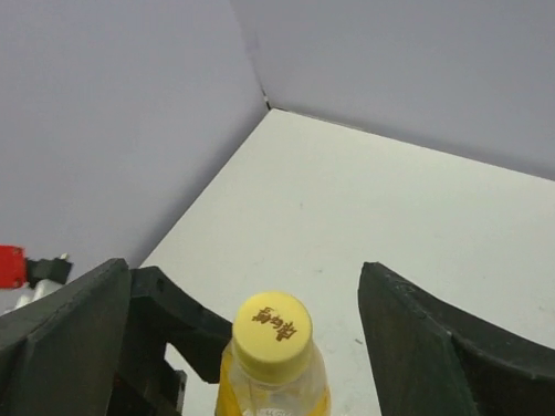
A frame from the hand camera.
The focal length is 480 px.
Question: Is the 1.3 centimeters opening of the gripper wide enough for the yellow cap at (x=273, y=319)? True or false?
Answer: False

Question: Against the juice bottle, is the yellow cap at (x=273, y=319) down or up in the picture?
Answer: up

